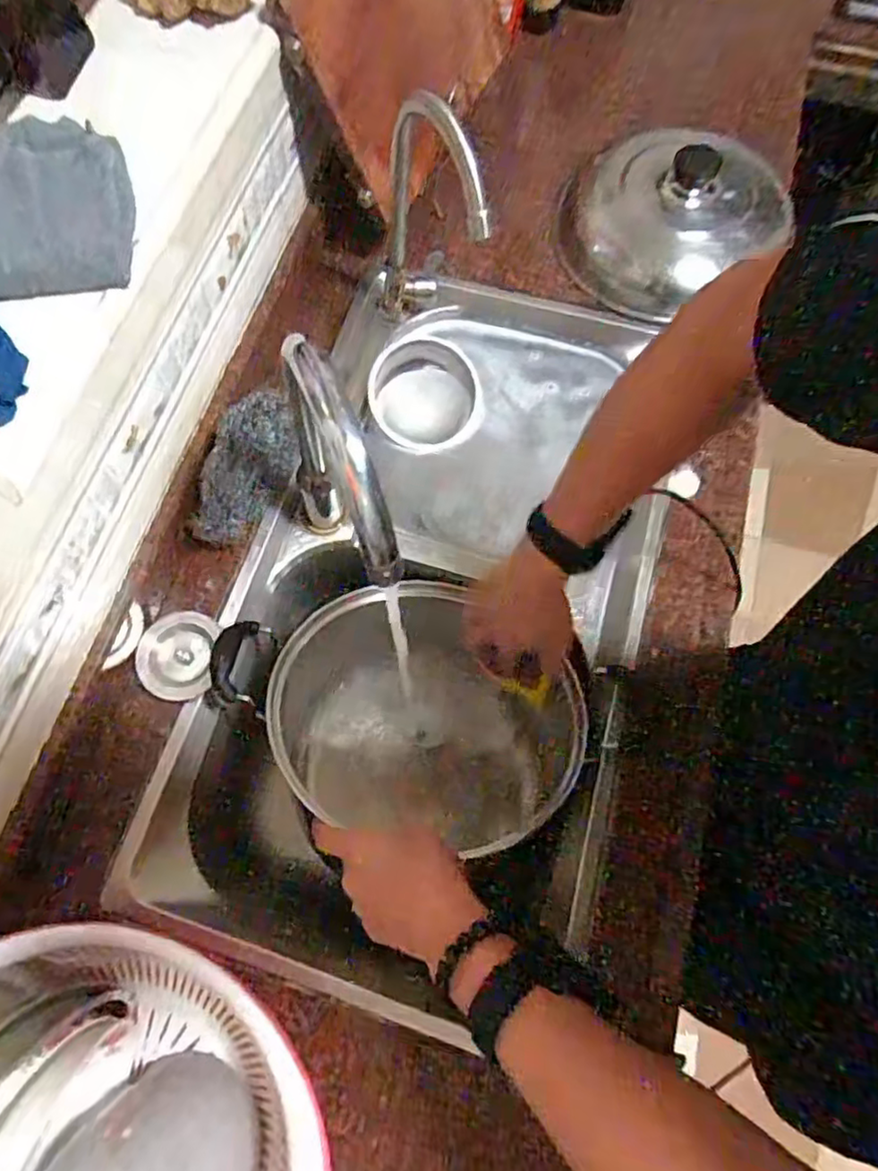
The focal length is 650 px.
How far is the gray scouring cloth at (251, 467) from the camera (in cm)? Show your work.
Edge pixels: (276, 388), (218, 547)
True size ≈ 16.3 cm
Size in pixels = √((276 − 218)² + (547 − 388)²) = 169 px
Distance from the camera = focal length × true size ÷ size in pixels = 650 × 16.3 ÷ 169 = 62.7 cm
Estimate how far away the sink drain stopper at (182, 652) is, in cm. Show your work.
Edge pixels: (179, 611), (179, 703)
True size ≈ 8.6 cm
Size in pixels = 703 − 611 = 92 px
Distance from the camera = focal length × true size ÷ size in pixels = 650 × 8.6 ÷ 92 = 60.8 cm
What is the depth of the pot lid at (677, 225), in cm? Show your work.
Edge pixels: (575, 282), (765, 158)
True size ≈ 26.5 cm
Size in pixels = √((765 − 575)² + (282 − 158)²) = 227 px
Distance from the camera = focal length × true size ÷ size in pixels = 650 × 26.5 ÷ 227 = 75.9 cm
